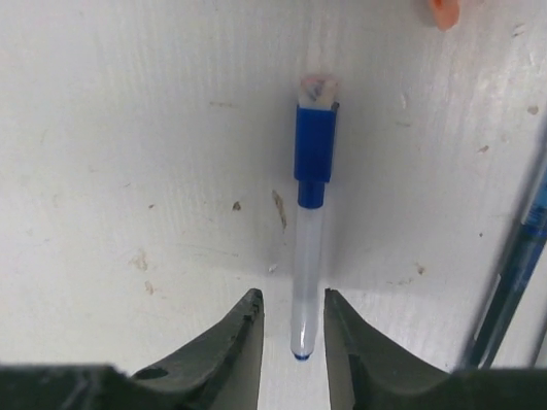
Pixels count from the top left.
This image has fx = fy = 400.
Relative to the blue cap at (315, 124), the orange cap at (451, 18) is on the right in the image.
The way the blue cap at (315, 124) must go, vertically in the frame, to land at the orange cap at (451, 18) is up.
